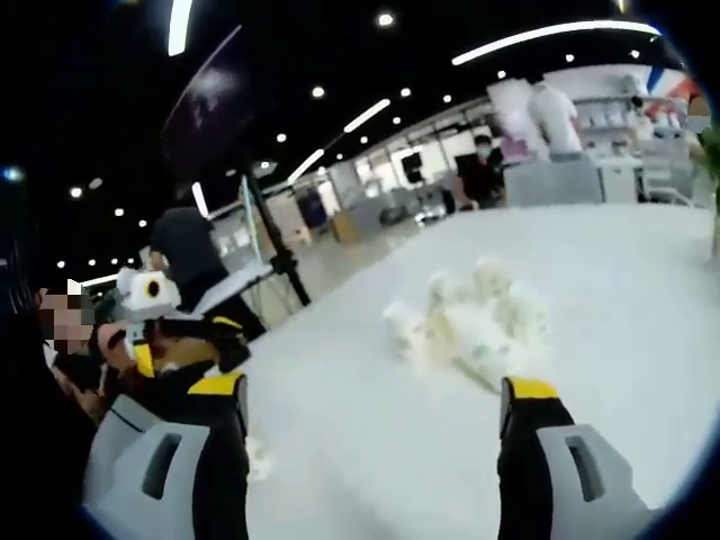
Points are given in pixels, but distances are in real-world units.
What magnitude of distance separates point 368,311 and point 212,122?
692mm

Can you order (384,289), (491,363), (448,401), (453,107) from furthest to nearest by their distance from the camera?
(453,107) > (384,289) > (448,401) > (491,363)

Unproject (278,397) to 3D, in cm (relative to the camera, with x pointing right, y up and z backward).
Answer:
(-15.6, -20.5, -33.5)

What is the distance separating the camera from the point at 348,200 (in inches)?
209.51

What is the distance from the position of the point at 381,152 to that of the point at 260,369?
545.1 centimetres

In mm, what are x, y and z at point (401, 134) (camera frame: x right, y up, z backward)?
(651, 3215, -4814)

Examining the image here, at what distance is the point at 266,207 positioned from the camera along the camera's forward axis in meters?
0.701

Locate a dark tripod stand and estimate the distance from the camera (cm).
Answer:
(281,255), 74.6 cm

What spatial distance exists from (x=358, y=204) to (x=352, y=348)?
5.231 metres

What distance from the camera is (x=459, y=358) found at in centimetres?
29.2

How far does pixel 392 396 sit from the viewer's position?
0.904 ft

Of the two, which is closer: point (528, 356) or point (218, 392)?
point (218, 392)

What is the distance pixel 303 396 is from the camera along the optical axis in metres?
0.324

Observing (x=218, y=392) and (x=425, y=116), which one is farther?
(x=425, y=116)

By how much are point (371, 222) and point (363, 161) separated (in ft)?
4.740

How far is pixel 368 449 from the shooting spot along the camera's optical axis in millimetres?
209

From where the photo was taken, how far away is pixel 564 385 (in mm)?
176

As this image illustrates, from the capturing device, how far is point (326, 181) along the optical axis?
5185 millimetres
